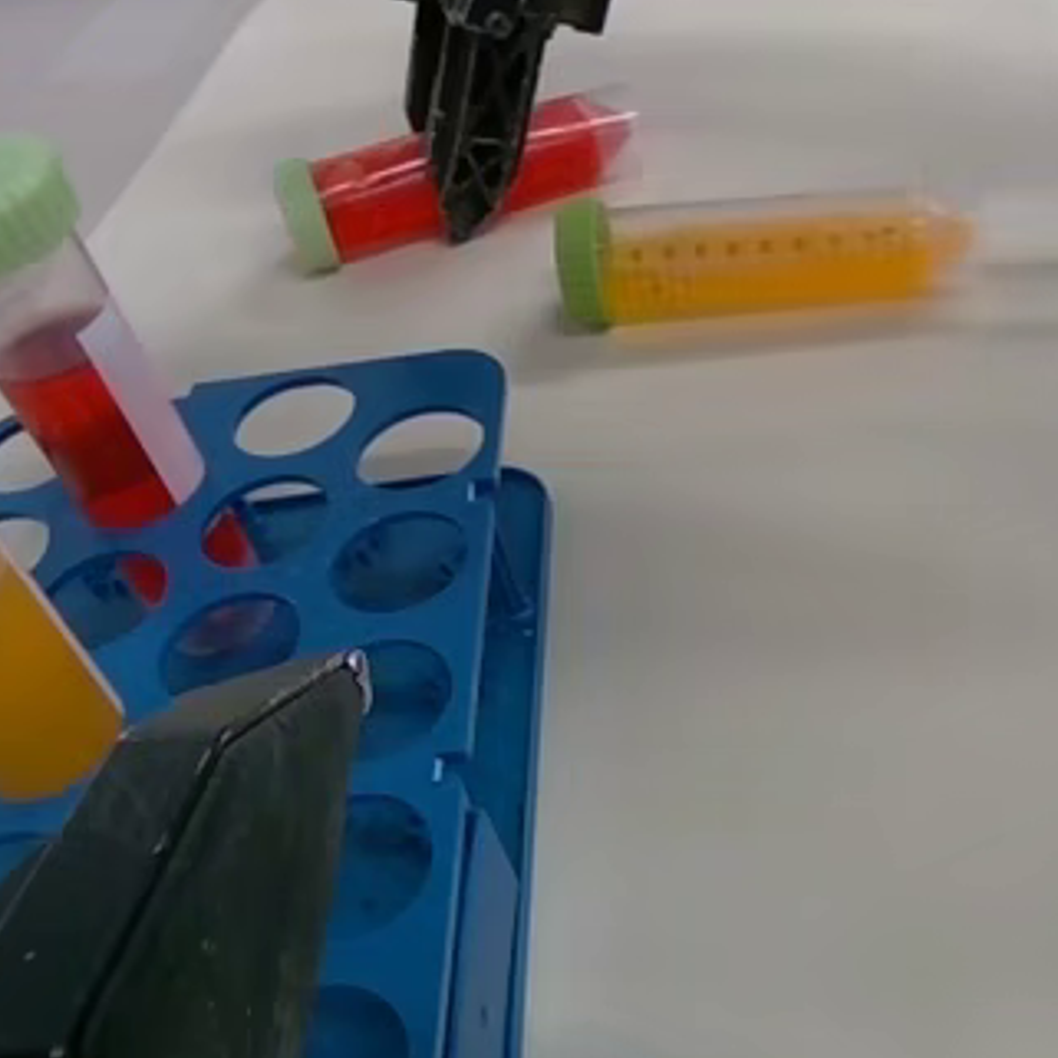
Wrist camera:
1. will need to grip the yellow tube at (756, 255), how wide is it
About 3.1 cm.
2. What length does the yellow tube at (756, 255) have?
About 11.3 cm.
